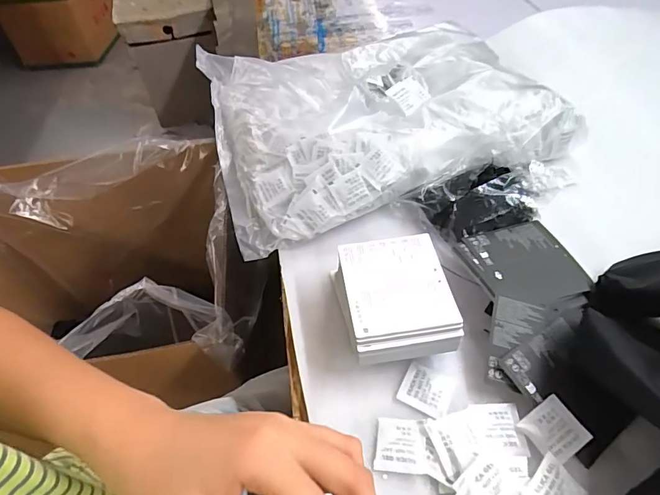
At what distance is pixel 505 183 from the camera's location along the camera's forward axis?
1.562ft

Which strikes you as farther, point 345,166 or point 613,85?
point 613,85

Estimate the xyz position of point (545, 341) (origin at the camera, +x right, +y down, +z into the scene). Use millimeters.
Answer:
(195, 84, 379)

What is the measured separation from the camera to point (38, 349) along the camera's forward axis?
0.27 metres

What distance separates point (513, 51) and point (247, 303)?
2.194 ft

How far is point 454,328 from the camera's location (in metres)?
0.35

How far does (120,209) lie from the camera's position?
96.7cm

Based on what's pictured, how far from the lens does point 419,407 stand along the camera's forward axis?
0.36 m

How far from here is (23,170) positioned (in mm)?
914

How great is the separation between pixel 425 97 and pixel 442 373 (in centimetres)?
38.0

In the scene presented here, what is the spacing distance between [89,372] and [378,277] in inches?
9.30

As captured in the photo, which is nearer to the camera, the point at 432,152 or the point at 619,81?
the point at 432,152

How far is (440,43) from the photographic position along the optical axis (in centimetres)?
70.9

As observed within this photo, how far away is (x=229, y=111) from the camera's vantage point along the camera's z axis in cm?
60.4

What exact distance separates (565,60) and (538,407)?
2.201 feet

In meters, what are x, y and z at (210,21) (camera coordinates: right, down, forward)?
(-0.538, -1.016, 1.892)

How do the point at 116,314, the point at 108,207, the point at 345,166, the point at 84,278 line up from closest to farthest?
the point at 345,166 → the point at 116,314 → the point at 108,207 → the point at 84,278

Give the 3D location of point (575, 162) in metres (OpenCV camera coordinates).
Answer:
(0.534, -0.184, 0.914)

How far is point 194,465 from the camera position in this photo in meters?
0.19

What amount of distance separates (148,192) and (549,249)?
2.713 feet

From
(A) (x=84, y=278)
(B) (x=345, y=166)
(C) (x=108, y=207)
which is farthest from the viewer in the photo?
(A) (x=84, y=278)

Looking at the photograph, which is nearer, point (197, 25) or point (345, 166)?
point (345, 166)

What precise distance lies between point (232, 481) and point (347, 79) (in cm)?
51.5
